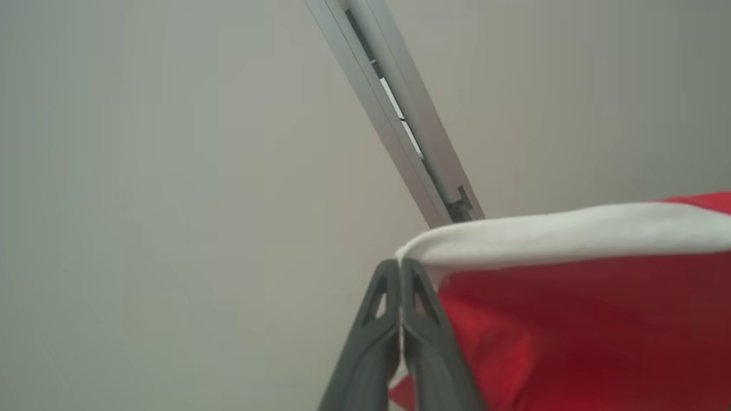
The range from the camera to the surface at (220, 204) is 0.40 m.
The segment joining the surface at (235, 208) and the surface at (657, 19) has a length of 0.59 m.
The surface at (512, 199) lies at a distance from the surface at (317, 244) of about 0.26 m.
Measured from the camera, the farther of the surface at (235, 208) and the surface at (512, 199) is the surface at (512, 199).
Looking at the surface at (207, 48) and the surface at (657, 19), the camera sits closer to the surface at (207, 48).
